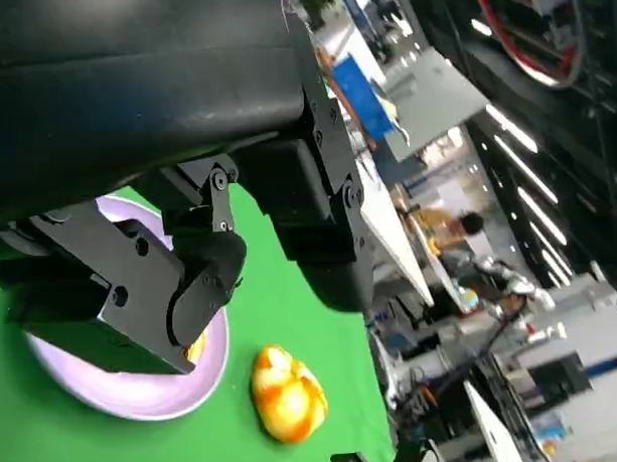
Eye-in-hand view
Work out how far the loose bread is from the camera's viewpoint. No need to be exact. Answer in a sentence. The range from the camera to the loose bread is 0.4 meters.
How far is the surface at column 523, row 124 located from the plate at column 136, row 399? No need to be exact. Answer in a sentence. Between the surface at column 523, row 124 and the plate at column 136, row 399, the distance is 5.8 meters.
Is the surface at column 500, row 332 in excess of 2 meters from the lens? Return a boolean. True
